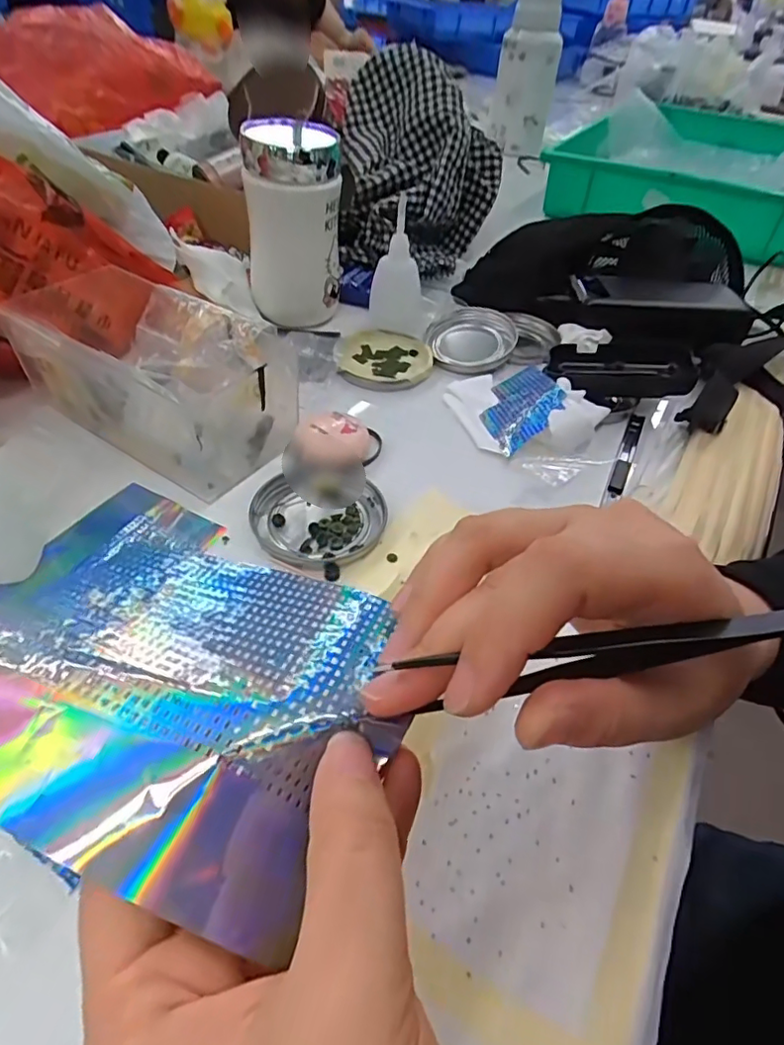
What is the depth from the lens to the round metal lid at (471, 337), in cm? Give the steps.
Edges: (425, 340), (517, 340)
True span across the view ≈ 7.9 cm
Span in pixels = 517 − 425 = 92 px
Focal length ≈ 560 px
Depth = focal length × true span / span in pixels = 560 × 7.9 / 92 = 48.1 cm
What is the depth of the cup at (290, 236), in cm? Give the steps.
Edges: (290, 119), (290, 328)
True span across the view ≈ 17.3 cm
Span in pixels = 328 − 119 = 209 px
Depth = focal length × true span / span in pixels = 560 × 17.3 / 209 = 46.4 cm
